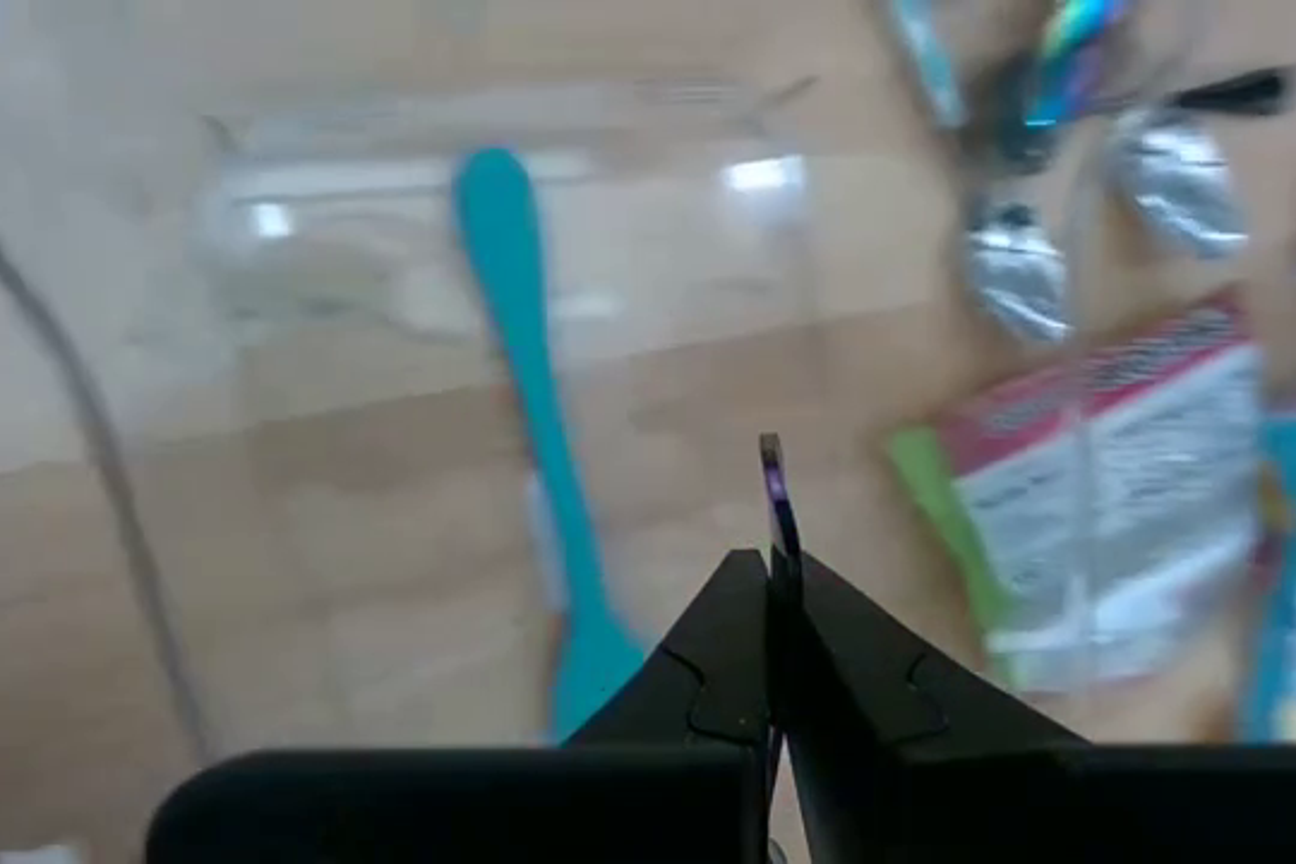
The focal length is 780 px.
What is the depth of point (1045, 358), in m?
0.26
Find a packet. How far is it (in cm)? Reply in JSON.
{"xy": [987, 459], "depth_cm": 23.8}
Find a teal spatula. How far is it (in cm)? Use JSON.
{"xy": [493, 190], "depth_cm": 18.4}
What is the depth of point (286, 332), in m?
0.17
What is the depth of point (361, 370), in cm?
17.9
